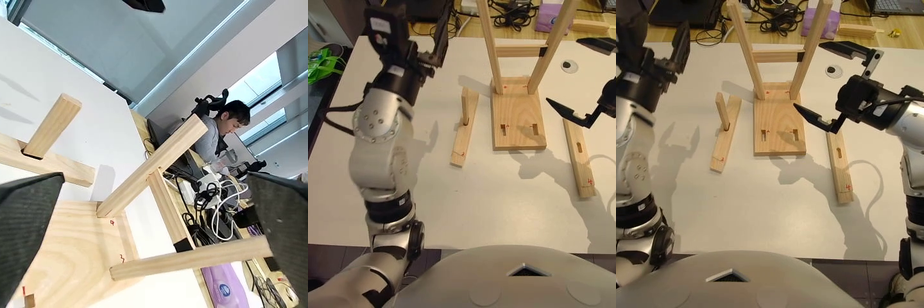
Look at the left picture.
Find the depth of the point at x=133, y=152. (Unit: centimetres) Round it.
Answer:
The camera is 57 centimetres from the point at x=133, y=152.
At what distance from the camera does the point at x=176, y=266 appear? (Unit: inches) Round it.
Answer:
Close to 9 inches.
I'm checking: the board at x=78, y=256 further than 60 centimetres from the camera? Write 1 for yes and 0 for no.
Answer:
0
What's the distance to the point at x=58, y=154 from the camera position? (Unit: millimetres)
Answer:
Somewhere near 356 millimetres.
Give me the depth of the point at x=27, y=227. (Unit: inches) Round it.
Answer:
3 inches, roughly.
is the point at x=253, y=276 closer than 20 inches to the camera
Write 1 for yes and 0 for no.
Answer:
0
